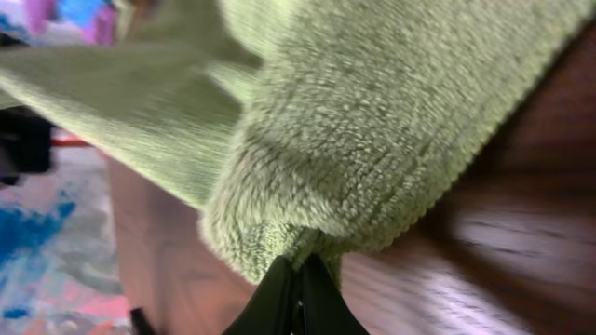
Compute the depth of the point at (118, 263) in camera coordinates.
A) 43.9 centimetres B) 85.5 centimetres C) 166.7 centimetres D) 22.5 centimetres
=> B)
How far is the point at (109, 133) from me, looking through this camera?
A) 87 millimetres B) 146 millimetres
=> B)
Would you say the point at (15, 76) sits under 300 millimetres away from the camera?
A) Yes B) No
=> A)
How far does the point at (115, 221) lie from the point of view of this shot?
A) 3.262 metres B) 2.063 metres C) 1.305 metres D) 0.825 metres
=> D)
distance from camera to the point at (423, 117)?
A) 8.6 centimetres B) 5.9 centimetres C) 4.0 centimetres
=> A)
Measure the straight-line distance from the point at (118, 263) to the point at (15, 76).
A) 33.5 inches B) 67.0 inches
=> A)
